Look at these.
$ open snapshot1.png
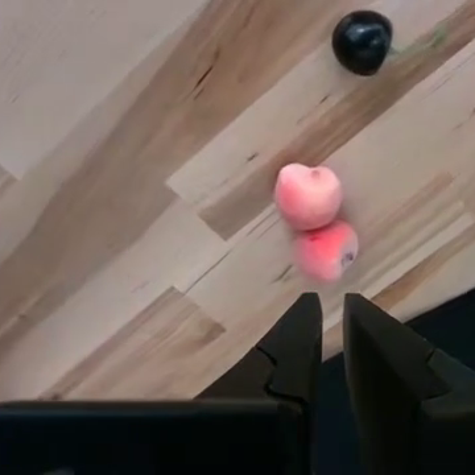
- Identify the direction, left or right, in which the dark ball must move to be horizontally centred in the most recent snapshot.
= left
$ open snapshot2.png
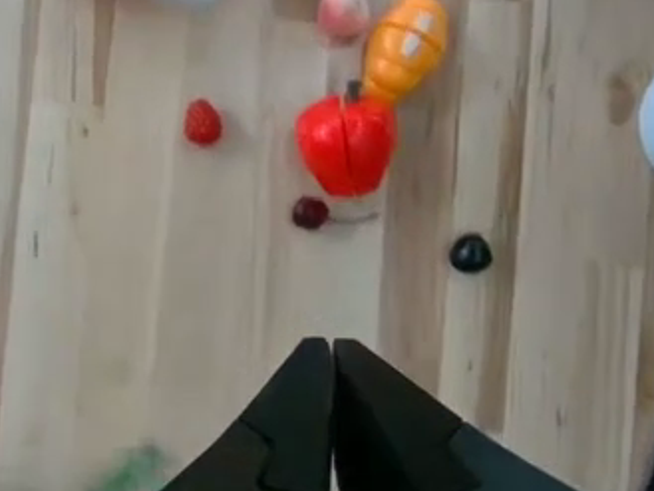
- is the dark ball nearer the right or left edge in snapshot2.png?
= right
